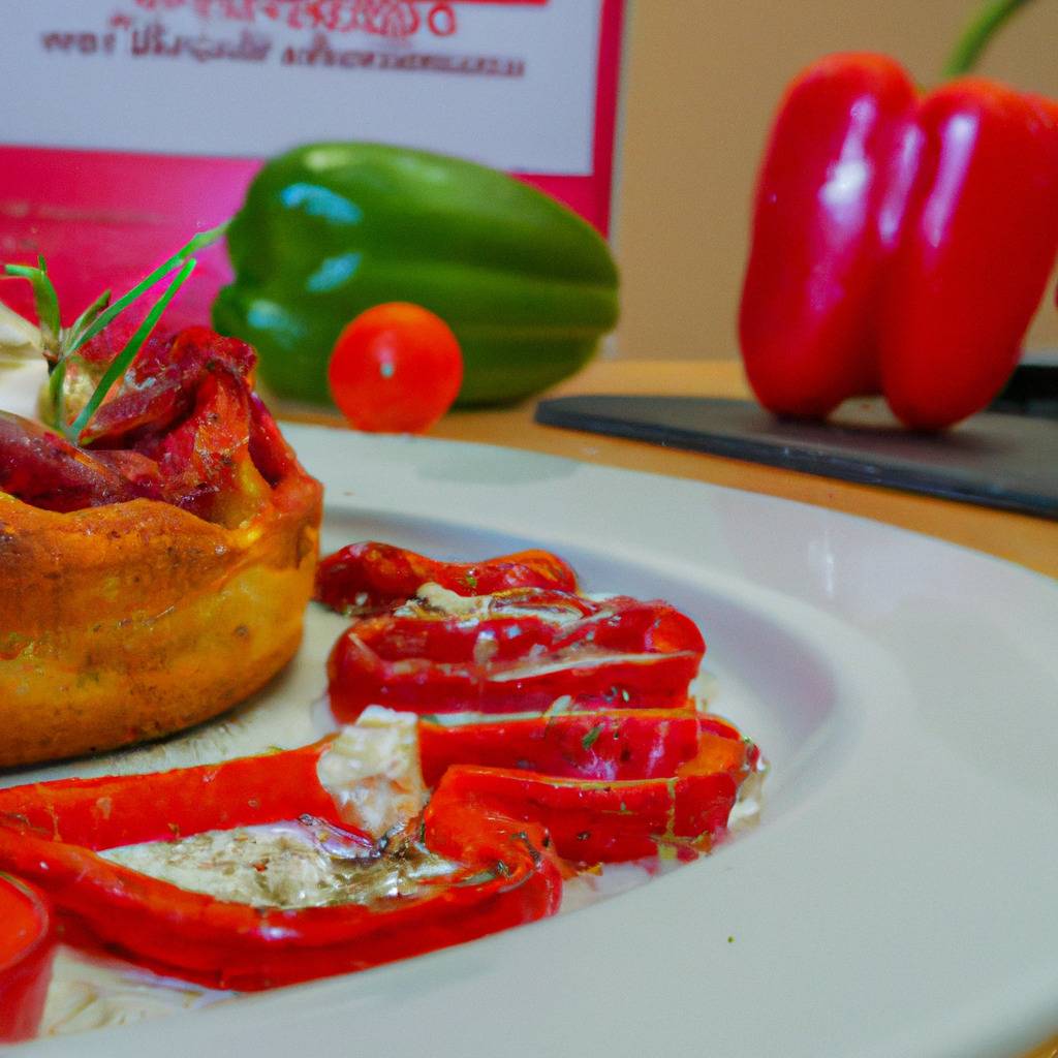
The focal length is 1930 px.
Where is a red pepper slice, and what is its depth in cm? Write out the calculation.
Pixel: (519, 659)
Edge pixels: (328, 668), (703, 650)
Size in pixels = sqrt((703 - 328)^2 + (668 - 650)^2) = 375 px
True size ≈ 5.6 cm
Distance from the camera = focal length * true size / size in pixels = 1930 * 5.6 / 375 = 28.8 cm
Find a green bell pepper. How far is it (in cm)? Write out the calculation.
Pixel: (416, 257)
Edge pixels: (229, 245), (614, 292)
Size in pixels = sqrt((614 - 229)^2 + (292 - 245)^2) = 388 px
True size ≈ 10.1 cm
Distance from the camera = focal length * true size / size in pixels = 1930 * 10.1 / 388 = 50.2 cm
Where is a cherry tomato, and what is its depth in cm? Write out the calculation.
Pixel: (395, 369)
Edge pixels: (340, 409), (449, 329)
Size in pixels = sqrt((449 - 340)^2 + (409 - 329)^2) = 135 px
True size ≈ 3.1 cm
Distance from the camera = focal length * true size / size in pixels = 1930 * 3.1 / 135 = 44.3 cm
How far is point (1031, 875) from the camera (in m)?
0.230
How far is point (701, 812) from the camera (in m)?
0.258
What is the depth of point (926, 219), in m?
0.456
